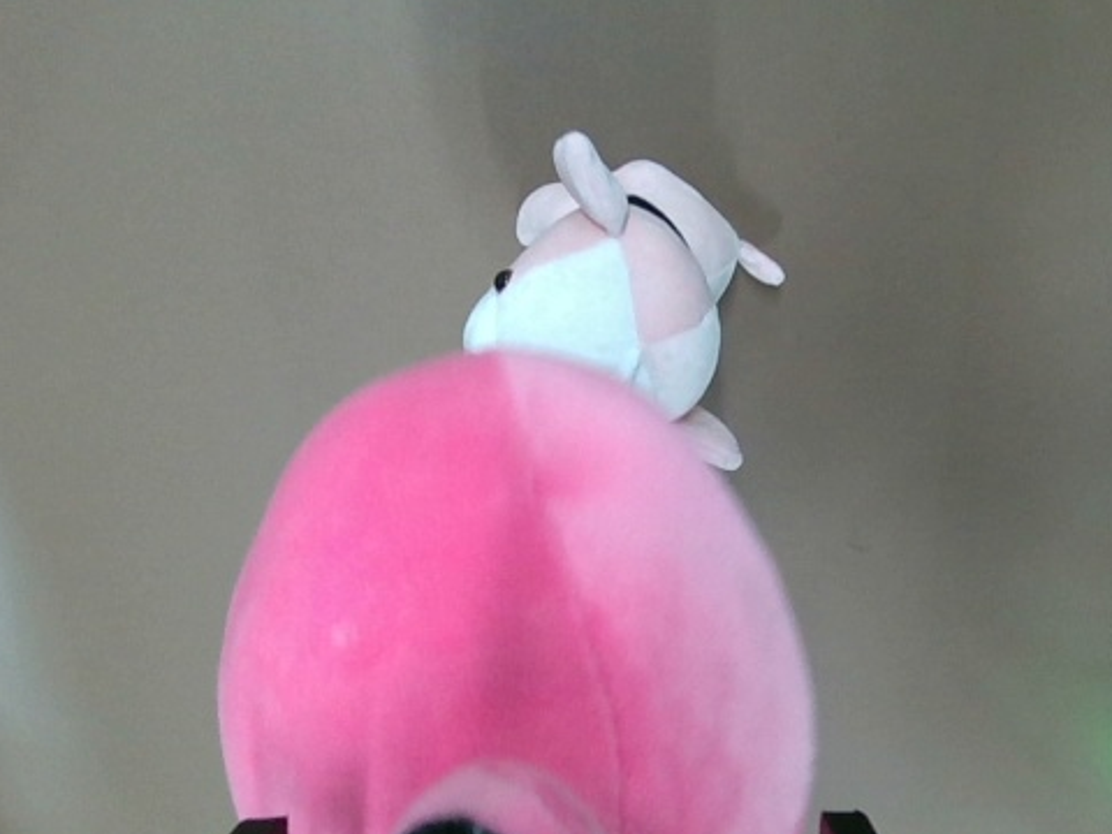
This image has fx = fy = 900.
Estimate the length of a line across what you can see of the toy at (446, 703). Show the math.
Actual size ≈ 12.5 cm
Opposite edges: (221, 703), (811, 703)
Size in pixels = 811 - 221 = 590 px
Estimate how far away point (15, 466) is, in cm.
53.9
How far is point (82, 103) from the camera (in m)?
0.456
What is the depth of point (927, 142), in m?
0.502
